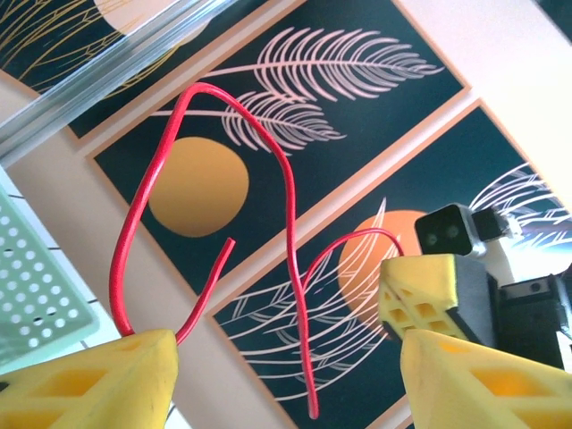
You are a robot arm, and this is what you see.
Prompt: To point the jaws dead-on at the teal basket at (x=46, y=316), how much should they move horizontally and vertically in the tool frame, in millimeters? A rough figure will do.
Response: left: 244 millimeters; down: 177 millimeters

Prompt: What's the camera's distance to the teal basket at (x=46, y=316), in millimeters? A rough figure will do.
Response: about 356 millimeters

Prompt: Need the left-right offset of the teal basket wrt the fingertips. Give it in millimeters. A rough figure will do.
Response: left: 244 millimeters

